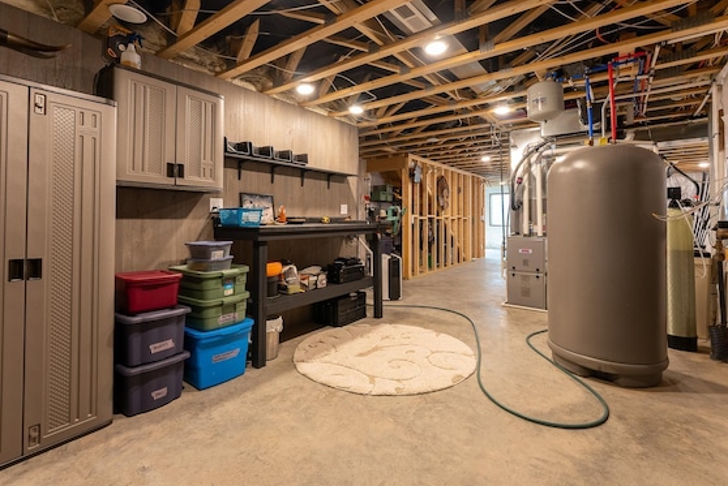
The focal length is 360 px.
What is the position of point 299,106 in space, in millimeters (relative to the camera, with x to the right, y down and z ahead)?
(-728, -1537, 4057)

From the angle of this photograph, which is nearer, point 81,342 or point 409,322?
point 81,342

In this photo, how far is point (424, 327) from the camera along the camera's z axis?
3.87 metres

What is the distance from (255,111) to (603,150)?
2971 mm

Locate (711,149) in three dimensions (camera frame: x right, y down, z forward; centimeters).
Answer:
(345, -93, 370)

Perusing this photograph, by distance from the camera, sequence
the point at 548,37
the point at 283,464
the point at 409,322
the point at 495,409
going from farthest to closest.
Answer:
the point at 409,322 > the point at 548,37 > the point at 495,409 > the point at 283,464

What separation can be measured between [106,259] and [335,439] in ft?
5.16

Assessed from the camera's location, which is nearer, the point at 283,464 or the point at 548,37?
the point at 283,464

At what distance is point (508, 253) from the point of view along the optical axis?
4.90 metres

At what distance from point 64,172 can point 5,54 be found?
994 mm

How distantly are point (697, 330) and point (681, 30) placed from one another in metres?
2.59

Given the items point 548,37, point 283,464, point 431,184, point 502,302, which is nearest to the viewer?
point 283,464

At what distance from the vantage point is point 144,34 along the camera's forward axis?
273cm

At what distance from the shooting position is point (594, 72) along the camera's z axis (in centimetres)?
348

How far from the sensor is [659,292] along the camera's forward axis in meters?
2.44

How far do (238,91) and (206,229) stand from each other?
4.46 feet

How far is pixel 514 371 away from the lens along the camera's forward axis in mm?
2765

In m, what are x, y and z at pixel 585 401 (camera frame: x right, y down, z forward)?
(1.38, 1.00, 2.30)

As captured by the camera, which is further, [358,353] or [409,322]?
[409,322]

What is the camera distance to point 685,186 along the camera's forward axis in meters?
9.20

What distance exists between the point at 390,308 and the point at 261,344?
2.27 m

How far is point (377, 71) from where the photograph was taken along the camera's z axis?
391 centimetres

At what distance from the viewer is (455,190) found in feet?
29.8
